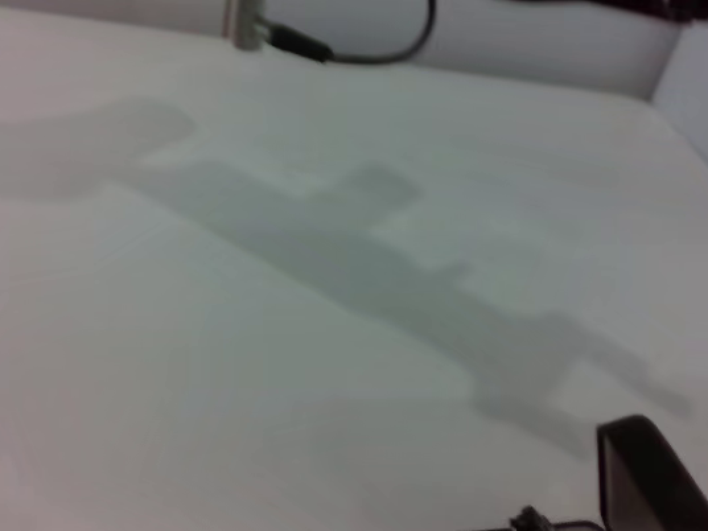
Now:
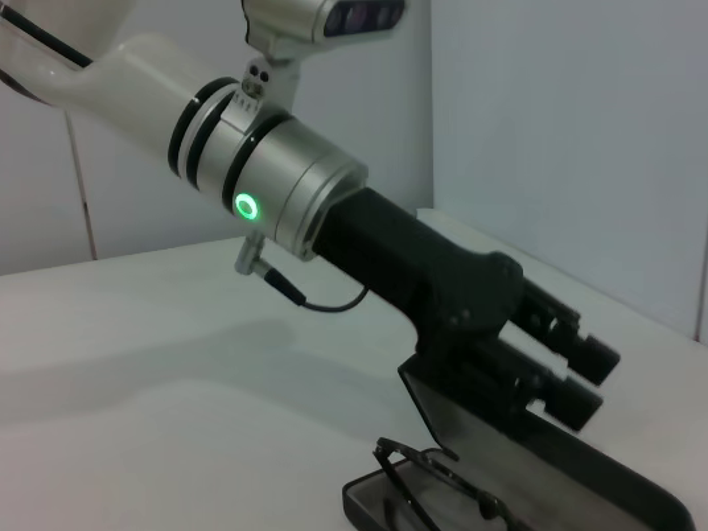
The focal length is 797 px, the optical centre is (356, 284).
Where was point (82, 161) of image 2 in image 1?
out of view
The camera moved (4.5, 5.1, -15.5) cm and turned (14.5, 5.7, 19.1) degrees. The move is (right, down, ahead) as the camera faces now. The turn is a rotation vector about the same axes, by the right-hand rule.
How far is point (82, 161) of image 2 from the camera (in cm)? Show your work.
Match in image 1: out of view, so can't triangulate
Depth by eye ≈ 81.5 cm
